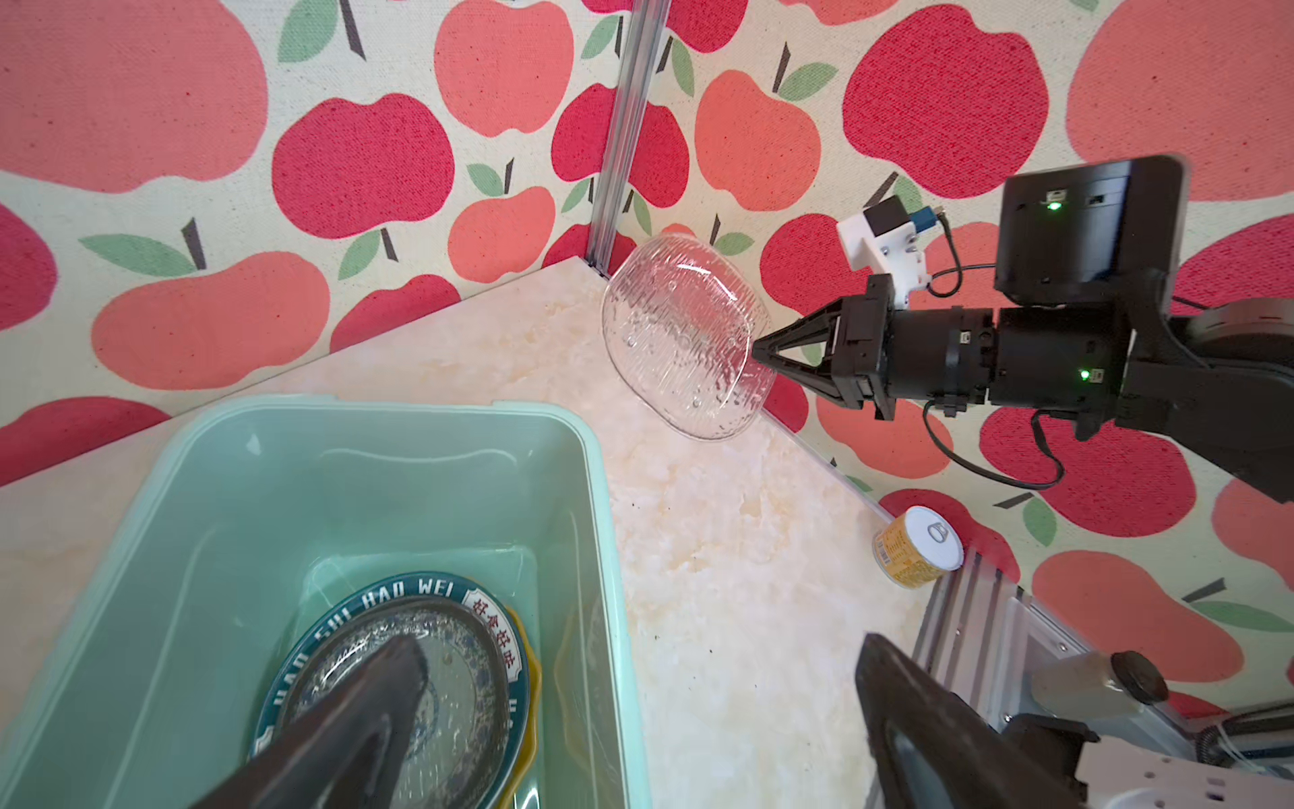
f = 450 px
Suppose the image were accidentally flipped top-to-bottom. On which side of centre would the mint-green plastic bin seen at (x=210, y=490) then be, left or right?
left

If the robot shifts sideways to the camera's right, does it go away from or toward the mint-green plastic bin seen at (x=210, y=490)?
away from

